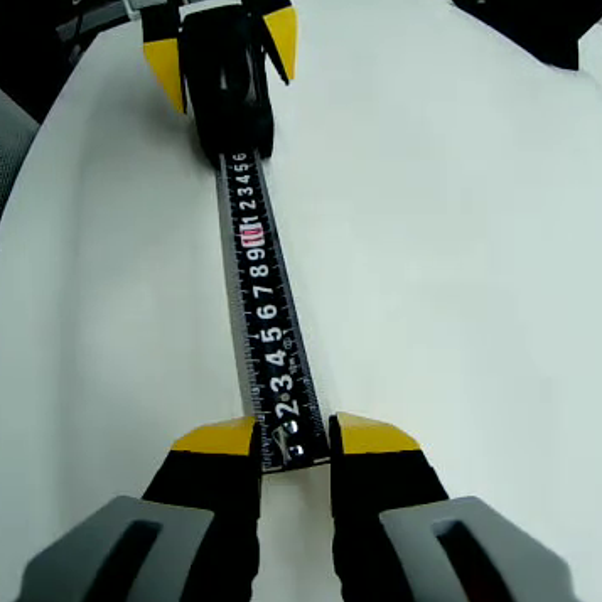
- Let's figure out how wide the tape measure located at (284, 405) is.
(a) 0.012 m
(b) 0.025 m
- (b) 0.025 m
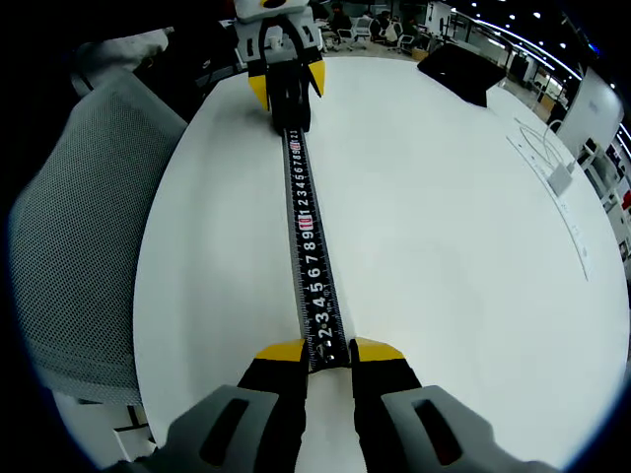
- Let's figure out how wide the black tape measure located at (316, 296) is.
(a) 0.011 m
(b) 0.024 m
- (b) 0.024 m
